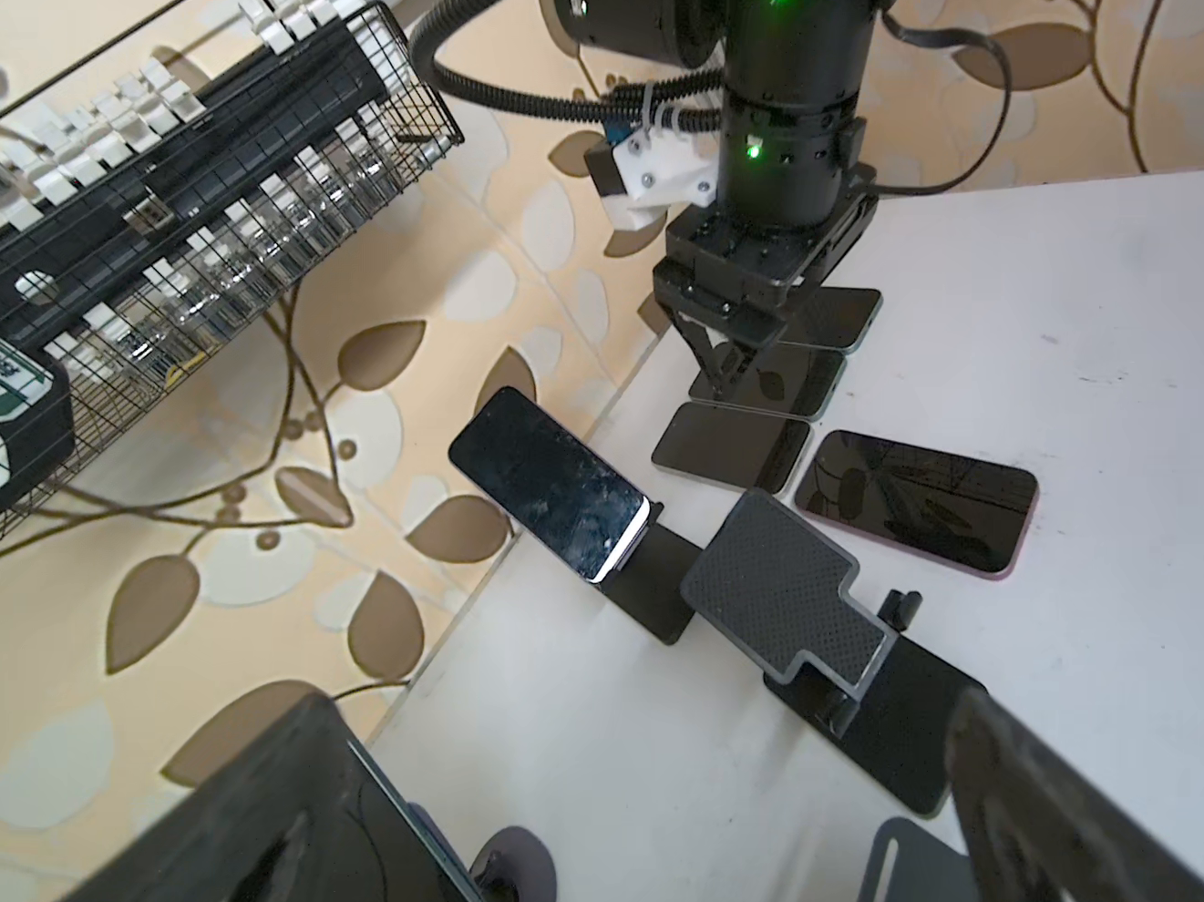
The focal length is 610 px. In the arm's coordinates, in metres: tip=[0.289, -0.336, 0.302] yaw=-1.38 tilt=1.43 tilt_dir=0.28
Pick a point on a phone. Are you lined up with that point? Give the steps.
Phone: pixel (945, 505)
Where the gripper would land if it went straight down: below the picture
Gap right in the picture ≈ 0.068 m
Gap up in the picture ≈ 0.226 m
Picture right, in the arm's axes = (cos(yaw), sin(yaw)) = (cos(-1.38), sin(-1.38)) = (0.190, -0.982)
Picture up, in the arm's axes = (-sin(yaw), cos(yaw)) = (0.982, 0.190)
Move = gap right × picture right + gap up × picture up = 0.068 × (0.190, -0.982) + 0.226 × (0.982, 0.190) = (0.235, -0.024) m
Target = tip + move = (0.289, -0.336) + (0.235, -0.024) = (0.524, -0.360) m
Distance to move = √(0.235² + (-0.024)²) = 0.236 m
Lined up (within 0.02 m)? 0.236 ≥ 0.02, so no
